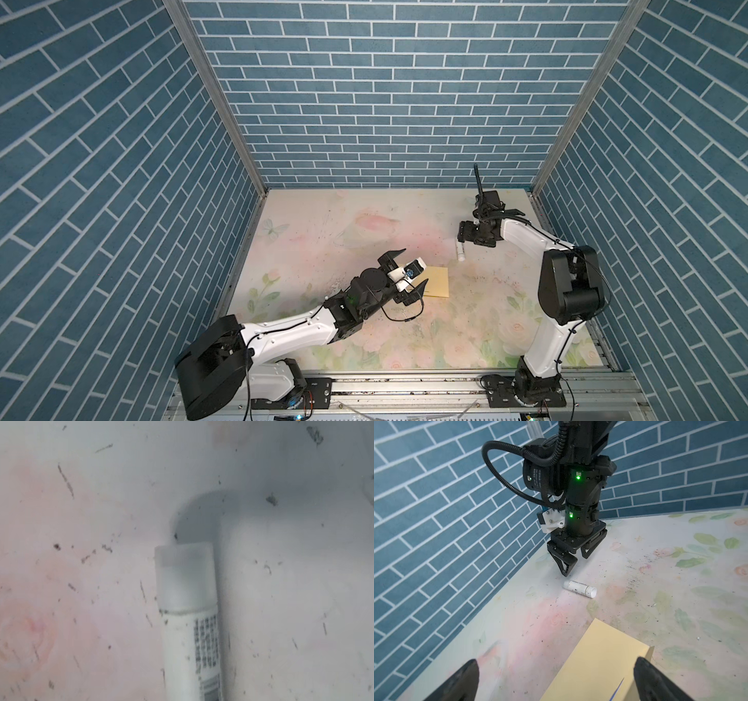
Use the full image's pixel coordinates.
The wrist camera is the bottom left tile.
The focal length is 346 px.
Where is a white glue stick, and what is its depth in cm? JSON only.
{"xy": [193, 655], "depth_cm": 13.8}
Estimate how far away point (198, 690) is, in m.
0.139
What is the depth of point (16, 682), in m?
0.180
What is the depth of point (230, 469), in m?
0.158
